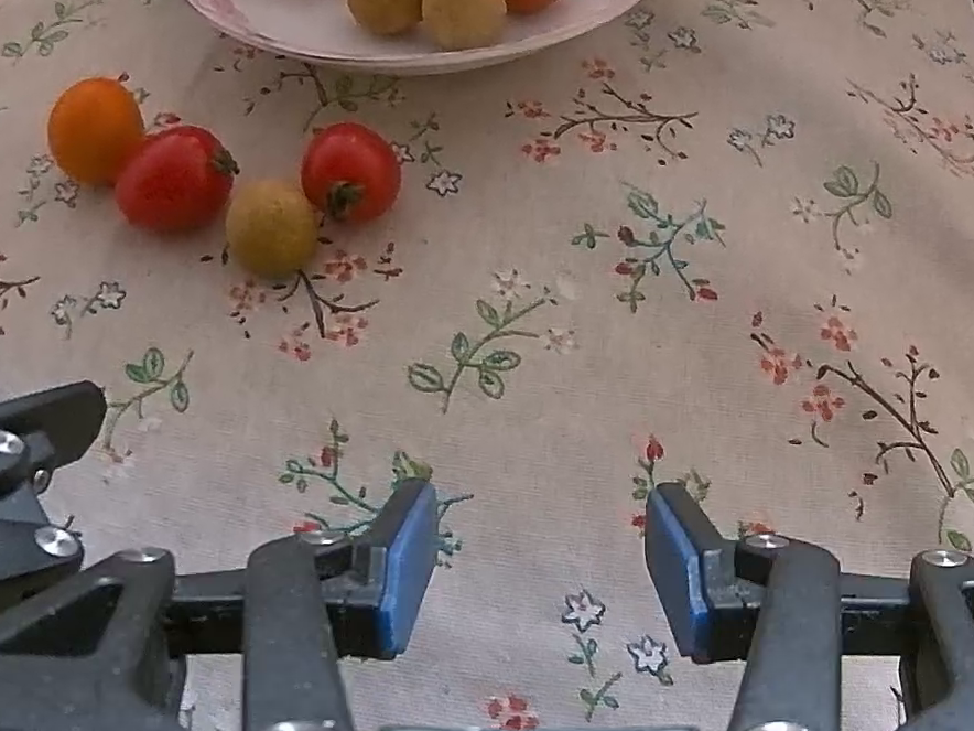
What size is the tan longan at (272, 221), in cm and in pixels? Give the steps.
Physical span ~ 2.7 cm
Opposite edges: (272, 179), (272, 279)
Span in the image = 279 - 179 = 100 px
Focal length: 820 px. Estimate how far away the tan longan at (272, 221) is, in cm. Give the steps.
Depth = focal length * physical span / span in the image = 820 * 2.7 / 100 = 22.1 cm
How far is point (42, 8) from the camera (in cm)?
27.2
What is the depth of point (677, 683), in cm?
17.3
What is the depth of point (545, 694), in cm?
17.1
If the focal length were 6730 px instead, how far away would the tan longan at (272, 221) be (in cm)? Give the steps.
Depth = focal length * physical span / span in the image = 6730 * 2.7 / 100 = 181.7 cm
